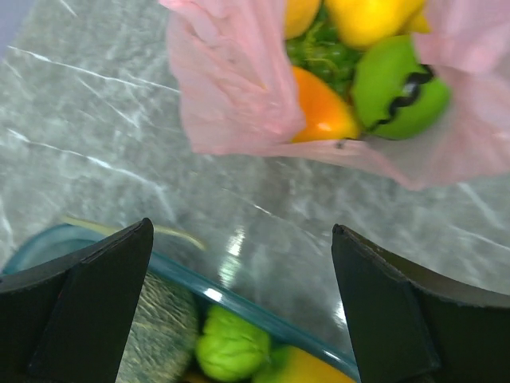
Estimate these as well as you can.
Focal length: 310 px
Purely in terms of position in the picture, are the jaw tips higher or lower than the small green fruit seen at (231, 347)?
Higher.
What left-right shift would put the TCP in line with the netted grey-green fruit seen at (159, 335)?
6.5 cm to the left.
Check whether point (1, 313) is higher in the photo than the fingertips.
No.
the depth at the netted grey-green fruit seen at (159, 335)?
23.4 cm.
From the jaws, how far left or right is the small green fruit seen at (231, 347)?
1.3 cm to the left.
